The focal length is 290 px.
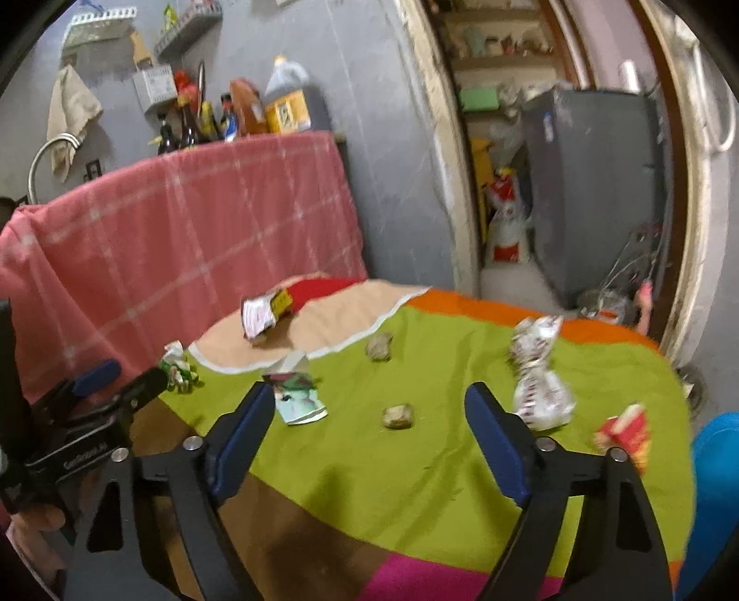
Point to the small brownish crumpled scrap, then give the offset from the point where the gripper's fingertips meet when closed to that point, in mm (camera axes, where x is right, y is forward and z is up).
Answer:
[397,416], offset (20, 55, -37)

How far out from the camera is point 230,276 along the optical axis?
31.6 centimetres

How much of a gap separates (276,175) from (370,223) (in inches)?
12.70

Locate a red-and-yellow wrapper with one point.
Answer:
(623,432)

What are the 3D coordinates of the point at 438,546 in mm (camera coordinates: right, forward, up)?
(38, 108, -126)

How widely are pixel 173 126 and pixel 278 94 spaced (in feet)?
1.117

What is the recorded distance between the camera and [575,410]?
6.18 inches

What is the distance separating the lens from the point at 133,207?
0.636 feet

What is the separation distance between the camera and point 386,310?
0.300 meters

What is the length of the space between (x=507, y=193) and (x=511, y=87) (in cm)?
72.6

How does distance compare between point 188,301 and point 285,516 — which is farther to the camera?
point 188,301

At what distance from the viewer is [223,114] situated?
1.875 feet

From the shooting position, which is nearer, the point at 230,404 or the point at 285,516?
the point at 285,516

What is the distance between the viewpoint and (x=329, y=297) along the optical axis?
0.322m

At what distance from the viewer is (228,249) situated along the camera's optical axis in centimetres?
31.3

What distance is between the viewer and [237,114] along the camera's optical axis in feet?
1.537

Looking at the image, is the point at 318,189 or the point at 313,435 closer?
the point at 313,435

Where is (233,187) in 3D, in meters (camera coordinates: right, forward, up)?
(-0.170, 0.310, 0.154)

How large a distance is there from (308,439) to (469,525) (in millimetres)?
121

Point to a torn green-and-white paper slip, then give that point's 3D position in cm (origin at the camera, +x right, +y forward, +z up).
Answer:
(299, 400), at (-5.3, 21.1, -7.2)

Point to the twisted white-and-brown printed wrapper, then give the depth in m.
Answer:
(538, 383), 0.163 m
